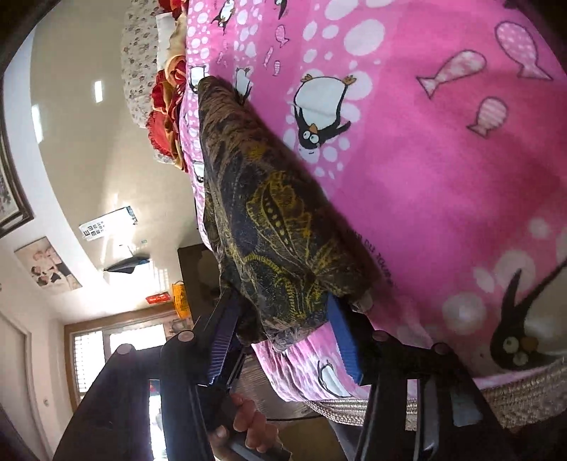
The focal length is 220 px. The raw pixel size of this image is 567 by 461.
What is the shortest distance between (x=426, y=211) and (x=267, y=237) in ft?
0.268

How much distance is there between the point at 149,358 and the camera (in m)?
0.062

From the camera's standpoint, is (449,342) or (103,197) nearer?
(449,342)

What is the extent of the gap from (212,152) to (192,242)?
6.217 feet

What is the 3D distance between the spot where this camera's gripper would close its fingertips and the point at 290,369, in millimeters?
192

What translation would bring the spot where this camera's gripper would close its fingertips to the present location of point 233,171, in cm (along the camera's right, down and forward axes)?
(-3.5, -8.2, 1.0)

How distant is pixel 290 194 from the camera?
0.387 ft

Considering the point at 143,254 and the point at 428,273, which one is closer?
the point at 428,273

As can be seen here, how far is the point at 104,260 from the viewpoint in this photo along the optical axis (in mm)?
1547

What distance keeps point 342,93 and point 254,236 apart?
0.296 ft

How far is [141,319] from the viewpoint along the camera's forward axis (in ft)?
6.901

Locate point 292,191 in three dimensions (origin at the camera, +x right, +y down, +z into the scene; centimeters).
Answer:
(0.5, -2.6, 11.9)

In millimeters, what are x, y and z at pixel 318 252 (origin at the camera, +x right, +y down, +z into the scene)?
(17, 7, 106)

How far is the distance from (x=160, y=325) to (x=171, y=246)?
1.058 metres

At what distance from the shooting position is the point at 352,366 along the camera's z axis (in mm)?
68

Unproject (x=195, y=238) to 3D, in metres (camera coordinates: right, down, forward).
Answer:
(-0.803, -0.003, 1.866)

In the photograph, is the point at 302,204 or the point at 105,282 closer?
the point at 302,204

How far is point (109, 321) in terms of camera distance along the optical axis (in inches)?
79.90

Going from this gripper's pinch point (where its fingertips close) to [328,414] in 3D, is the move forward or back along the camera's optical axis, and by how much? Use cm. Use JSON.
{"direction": "forward", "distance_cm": 6.6}

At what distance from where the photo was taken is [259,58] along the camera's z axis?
0.138 metres

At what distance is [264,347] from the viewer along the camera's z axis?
0.324 meters

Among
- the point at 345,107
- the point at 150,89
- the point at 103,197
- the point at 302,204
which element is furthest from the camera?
the point at 103,197

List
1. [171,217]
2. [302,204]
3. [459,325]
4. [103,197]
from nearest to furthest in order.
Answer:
[459,325]
[302,204]
[103,197]
[171,217]

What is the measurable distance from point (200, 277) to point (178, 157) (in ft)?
4.813

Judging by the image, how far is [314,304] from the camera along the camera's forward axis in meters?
0.118

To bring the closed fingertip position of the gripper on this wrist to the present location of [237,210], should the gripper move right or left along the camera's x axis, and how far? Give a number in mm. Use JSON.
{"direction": "left", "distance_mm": 30}

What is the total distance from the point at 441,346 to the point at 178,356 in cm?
10.2
